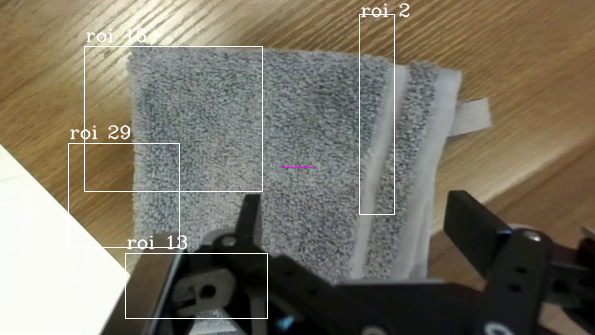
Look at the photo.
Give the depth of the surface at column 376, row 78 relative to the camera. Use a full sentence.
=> The range from the camera to the surface at column 376, row 78 is 195 millimetres.
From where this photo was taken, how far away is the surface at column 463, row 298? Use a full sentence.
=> Measured from the camera, the surface at column 463, row 298 is 90 millimetres away.
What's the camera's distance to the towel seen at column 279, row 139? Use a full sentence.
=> Seen from the camera, the towel seen at column 279, row 139 lies at a depth of 204 millimetres.
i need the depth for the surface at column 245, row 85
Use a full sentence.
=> From where the picture was taken, the surface at column 245, row 85 is about 199 millimetres away.
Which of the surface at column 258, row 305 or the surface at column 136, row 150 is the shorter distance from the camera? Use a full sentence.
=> Between the surface at column 258, row 305 and the surface at column 136, row 150, the one that comes first in depth is the surface at column 258, row 305.
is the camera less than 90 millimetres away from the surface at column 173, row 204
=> no
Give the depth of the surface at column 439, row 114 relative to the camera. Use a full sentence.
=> The image puts the surface at column 439, row 114 at a depth of 200 millimetres.
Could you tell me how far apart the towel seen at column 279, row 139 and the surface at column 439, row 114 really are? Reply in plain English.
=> Straight-line distance, the towel seen at column 279, row 139 to the surface at column 439, row 114: 95 millimetres.
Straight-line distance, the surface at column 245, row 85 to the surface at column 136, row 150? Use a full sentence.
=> The distance separating the surface at column 245, row 85 and the surface at column 136, row 150 is roughly 79 millimetres.
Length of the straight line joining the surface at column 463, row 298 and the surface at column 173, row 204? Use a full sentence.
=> The Euclidean distance from the surface at column 463, row 298 to the surface at column 173, row 204 measures 175 millimetres.
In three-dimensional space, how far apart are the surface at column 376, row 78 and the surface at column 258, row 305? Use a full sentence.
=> Going straight from the surface at column 376, row 78 to the surface at column 258, row 305 covers 146 millimetres.
